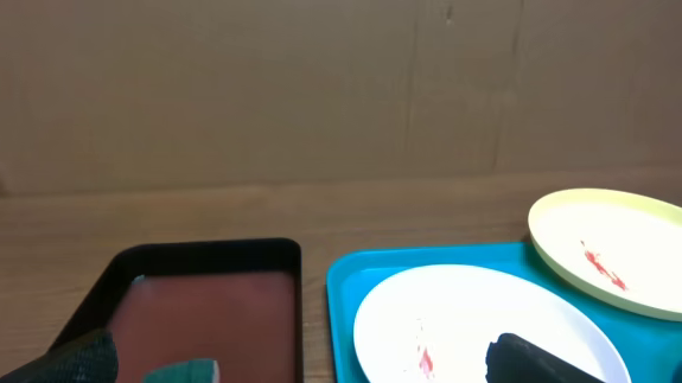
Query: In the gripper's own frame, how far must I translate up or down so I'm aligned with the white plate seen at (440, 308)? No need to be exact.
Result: down by 0.15 m
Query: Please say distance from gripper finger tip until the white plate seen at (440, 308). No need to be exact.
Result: 0.28 m
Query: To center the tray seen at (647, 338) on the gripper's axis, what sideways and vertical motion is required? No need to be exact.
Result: right by 0.27 m / down by 0.15 m
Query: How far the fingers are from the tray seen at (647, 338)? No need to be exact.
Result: 0.35 m
